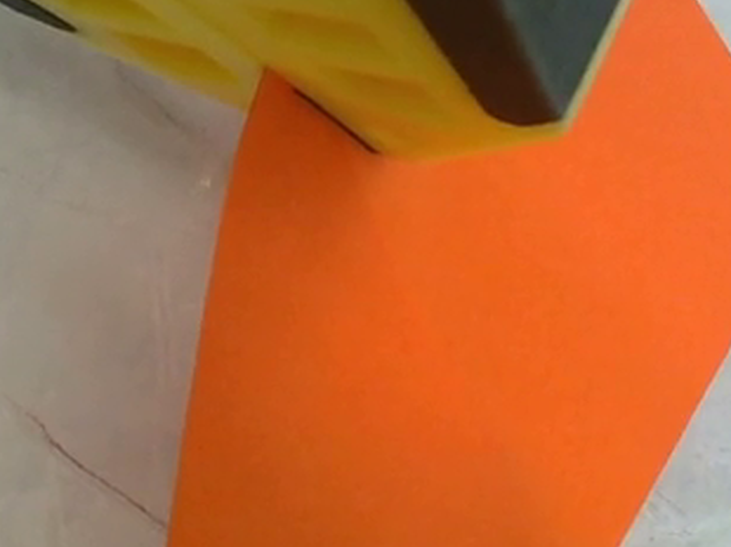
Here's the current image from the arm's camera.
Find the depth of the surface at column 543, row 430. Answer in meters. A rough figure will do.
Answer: 0.13m
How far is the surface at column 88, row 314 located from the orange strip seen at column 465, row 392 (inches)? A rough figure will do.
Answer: 2in
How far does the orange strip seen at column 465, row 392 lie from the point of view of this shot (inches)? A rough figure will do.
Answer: 5in
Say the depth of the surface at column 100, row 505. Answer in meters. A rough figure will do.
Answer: 0.11m
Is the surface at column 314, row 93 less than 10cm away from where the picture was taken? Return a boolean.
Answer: true
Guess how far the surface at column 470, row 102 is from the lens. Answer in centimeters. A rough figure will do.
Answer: 7cm
